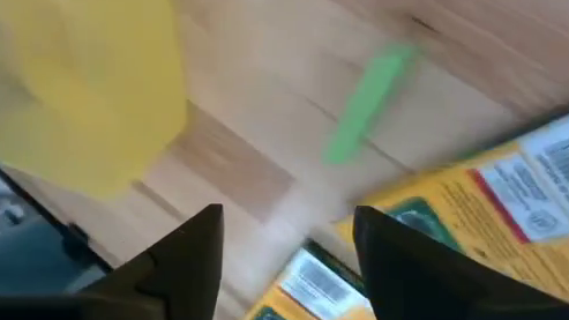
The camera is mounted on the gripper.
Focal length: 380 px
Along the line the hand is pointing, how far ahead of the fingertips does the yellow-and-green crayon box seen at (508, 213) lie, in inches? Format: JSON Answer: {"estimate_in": 1.4}
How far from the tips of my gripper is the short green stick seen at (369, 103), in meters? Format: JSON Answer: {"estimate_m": 0.082}
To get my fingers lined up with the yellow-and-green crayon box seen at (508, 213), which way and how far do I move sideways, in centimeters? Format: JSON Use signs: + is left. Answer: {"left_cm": -9.1}
